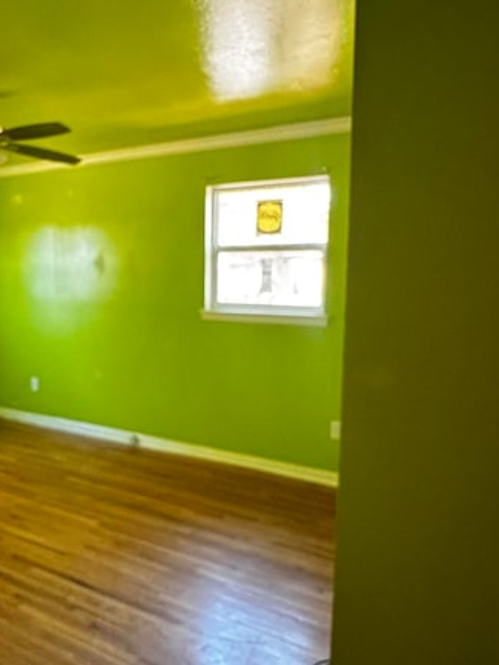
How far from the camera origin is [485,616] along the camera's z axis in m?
1.23

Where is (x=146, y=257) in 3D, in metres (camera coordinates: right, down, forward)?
(-0.88, -0.62, 4.36)

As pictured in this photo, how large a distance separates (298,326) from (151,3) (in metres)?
2.29

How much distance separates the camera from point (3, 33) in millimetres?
2333

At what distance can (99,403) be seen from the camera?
4.71 meters

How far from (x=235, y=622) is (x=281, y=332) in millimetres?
2137

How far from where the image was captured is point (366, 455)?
132 cm

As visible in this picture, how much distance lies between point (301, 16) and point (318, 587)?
254 centimetres

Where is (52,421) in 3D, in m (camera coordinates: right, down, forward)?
(-1.94, 0.87, 4.98)

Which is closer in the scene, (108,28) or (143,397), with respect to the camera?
(108,28)

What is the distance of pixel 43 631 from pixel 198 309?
8.57 feet

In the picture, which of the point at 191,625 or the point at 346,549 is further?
the point at 191,625

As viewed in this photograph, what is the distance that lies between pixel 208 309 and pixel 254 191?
3.15 ft

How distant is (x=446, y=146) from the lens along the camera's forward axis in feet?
3.94

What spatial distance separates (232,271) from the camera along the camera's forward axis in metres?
4.14

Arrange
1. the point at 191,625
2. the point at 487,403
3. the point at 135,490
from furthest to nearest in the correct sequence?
the point at 135,490, the point at 191,625, the point at 487,403

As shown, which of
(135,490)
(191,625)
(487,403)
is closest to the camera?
(487,403)

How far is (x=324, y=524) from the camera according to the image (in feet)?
10.5

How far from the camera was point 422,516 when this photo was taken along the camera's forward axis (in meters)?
1.27

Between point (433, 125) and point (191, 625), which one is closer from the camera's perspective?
point (433, 125)

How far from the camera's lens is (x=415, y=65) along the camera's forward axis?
1220mm

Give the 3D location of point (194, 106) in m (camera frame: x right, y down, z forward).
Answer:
(-0.38, -1.47, 3.48)

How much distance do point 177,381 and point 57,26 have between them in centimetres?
272
